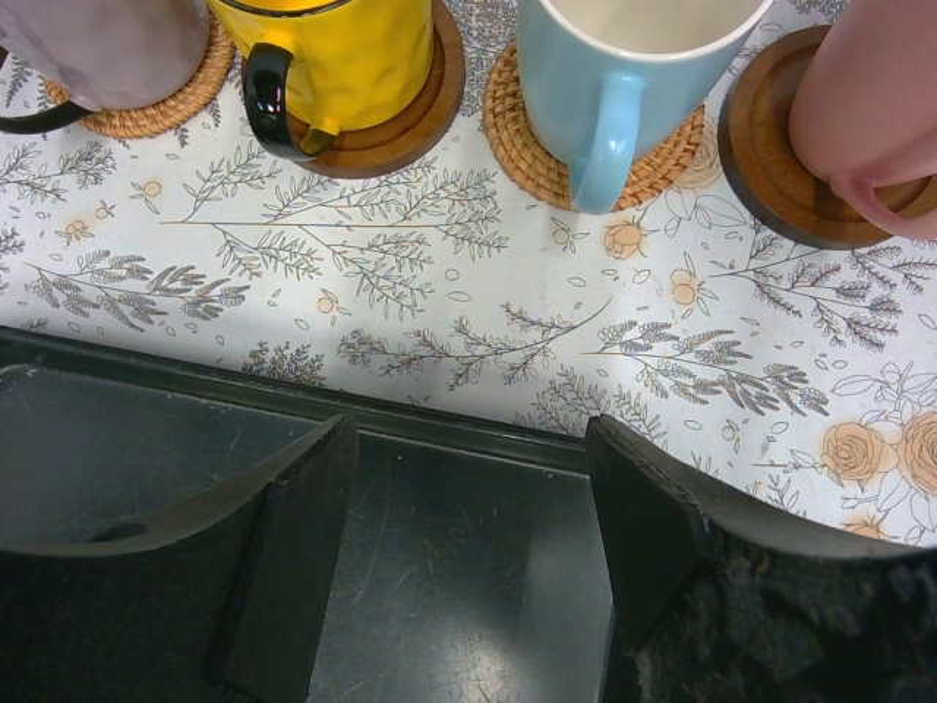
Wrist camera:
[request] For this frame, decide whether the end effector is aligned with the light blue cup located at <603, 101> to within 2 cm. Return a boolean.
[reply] False
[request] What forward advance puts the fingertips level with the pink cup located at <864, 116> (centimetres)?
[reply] 12.7 cm ahead.
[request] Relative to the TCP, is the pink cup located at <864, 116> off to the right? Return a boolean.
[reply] True
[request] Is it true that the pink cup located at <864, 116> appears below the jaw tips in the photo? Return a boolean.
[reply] False.
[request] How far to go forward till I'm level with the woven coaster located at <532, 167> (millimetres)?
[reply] About 164 mm.
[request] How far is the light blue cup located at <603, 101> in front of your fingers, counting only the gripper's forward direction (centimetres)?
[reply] Looks like 9.1 cm.
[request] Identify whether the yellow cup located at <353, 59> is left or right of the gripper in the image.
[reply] Left, I think.
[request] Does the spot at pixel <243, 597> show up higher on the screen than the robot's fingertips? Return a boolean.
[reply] False.
